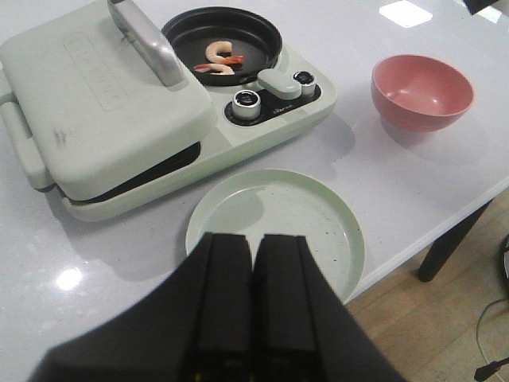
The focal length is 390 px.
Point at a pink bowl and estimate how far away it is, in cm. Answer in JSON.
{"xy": [419, 93], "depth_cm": 57.3}
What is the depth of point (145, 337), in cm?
6.8
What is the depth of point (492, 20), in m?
0.762
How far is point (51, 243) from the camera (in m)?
0.409
